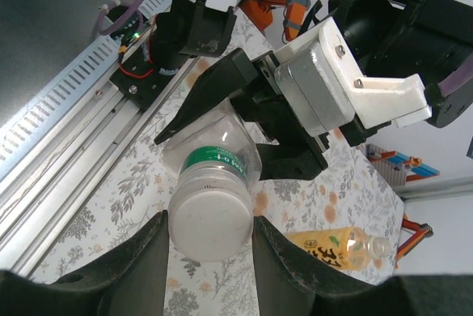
To make the bottle at (346,249)'s bounding box enclose the white cap at (211,218) as well, do you extend it on the right or left side? -> left
For the white cap at (211,218) and the bottle at (346,249) to be equally far from the camera by moving only the white cap at (211,218), should the white cap at (211,218) go away from the camera or toward the camera? -> away from the camera
Sweeping your eyes across this photo in one direction, from which side, left or right, should you start so that the bottle at (346,249) is seen before the white cap at (211,218)? -> right
